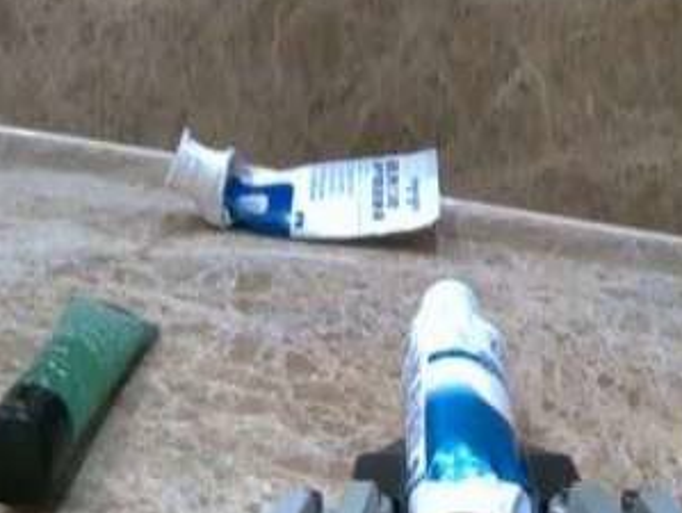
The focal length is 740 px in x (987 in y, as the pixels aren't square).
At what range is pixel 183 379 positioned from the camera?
1.016 ft

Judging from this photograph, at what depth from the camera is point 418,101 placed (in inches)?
17.68

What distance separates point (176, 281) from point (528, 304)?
173mm

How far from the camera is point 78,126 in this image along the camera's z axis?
51.6 cm

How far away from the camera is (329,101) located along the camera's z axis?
1.526ft

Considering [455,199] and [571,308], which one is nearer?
[571,308]

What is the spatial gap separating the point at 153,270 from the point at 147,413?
10.0 centimetres

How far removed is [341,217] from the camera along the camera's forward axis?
41.3 cm

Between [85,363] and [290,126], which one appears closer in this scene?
[85,363]

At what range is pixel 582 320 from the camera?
1.161 feet

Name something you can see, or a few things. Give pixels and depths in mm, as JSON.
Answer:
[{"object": "white tube", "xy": [309, 192], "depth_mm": 424}]

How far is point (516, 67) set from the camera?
0.43 metres

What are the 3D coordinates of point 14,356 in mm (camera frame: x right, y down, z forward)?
(-131, 30, 318)

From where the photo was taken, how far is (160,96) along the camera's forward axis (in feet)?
1.62

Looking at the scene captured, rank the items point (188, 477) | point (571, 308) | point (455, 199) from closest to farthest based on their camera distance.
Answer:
point (188, 477) → point (571, 308) → point (455, 199)

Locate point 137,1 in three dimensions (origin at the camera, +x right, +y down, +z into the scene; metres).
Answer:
(-0.127, -0.121, 0.484)

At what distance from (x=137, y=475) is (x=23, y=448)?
3.8 cm
